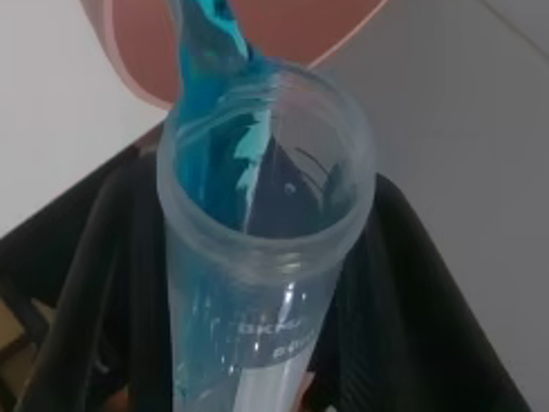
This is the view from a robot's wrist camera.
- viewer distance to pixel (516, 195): 0.509 m
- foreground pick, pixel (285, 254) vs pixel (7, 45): pixel (285, 254)
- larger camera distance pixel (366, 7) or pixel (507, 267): pixel (507, 267)
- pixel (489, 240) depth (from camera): 0.539 m
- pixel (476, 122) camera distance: 0.500 m
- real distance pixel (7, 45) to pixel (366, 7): 0.141 m
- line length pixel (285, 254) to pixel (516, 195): 0.437 m
